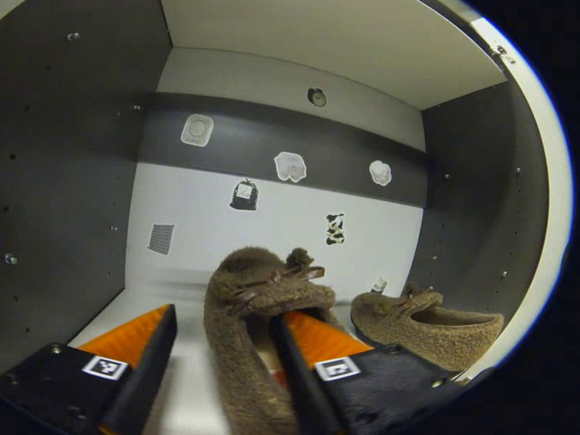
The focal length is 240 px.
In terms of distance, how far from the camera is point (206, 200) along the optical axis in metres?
0.276

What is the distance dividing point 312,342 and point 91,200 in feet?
0.685

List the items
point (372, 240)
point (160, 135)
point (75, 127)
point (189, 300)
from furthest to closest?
point (372, 240) > point (189, 300) > point (160, 135) > point (75, 127)

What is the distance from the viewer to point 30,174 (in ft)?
0.214

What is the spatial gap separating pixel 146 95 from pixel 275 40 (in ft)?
0.658

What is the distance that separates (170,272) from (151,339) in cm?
21.7

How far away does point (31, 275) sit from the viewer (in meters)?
0.071

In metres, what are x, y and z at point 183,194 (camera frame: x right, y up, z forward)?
(-0.131, 0.032, 0.267)

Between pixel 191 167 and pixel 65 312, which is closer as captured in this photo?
pixel 65 312

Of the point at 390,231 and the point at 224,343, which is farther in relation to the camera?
the point at 390,231

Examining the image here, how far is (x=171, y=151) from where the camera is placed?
252 millimetres

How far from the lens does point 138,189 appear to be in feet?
0.809

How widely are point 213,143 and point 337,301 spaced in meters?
0.332

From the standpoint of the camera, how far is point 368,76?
1.007 ft

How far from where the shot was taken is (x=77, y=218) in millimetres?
128

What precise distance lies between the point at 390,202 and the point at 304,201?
156mm

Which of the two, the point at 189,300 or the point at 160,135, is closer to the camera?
the point at 160,135

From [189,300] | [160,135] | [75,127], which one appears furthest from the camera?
[189,300]

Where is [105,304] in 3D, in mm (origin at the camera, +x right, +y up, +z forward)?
(-204, -124, 190)

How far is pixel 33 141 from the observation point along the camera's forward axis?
60 mm

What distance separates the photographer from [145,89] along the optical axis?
0.199 m

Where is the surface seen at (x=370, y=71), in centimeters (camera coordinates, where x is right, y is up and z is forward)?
(15.2, 25.5, 29.3)

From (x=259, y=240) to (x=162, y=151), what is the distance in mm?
183
